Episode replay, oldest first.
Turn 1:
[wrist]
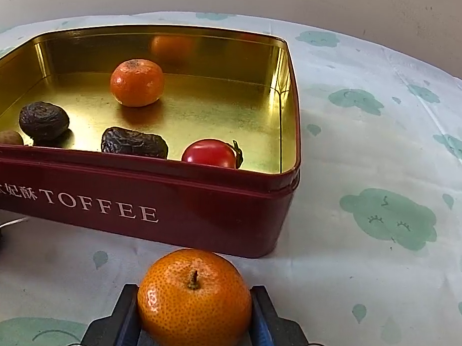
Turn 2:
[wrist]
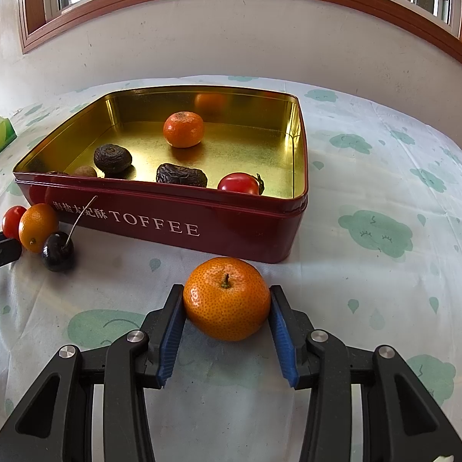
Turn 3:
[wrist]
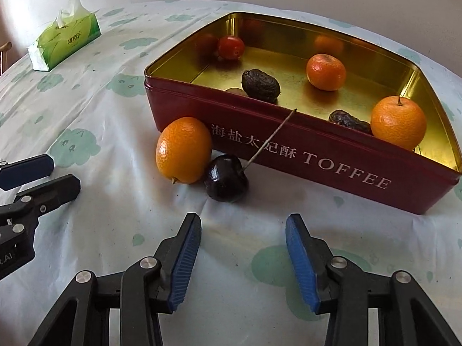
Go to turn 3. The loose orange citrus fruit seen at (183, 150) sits 0.127 m from the camera.
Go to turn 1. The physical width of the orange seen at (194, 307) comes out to 0.041 m.
